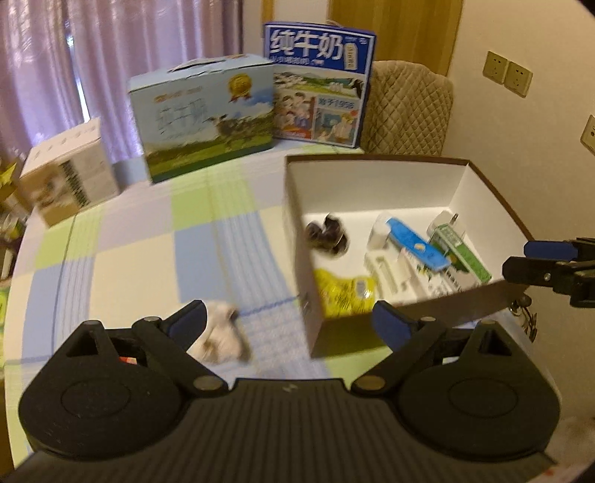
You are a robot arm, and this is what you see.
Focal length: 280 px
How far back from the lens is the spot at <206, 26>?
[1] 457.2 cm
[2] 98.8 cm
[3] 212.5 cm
[2]
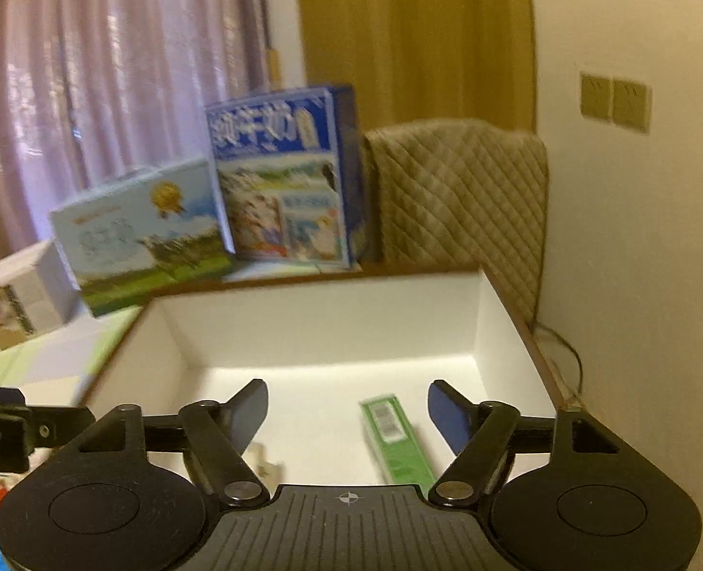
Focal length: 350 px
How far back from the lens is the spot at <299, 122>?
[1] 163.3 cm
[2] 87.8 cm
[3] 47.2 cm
[3]
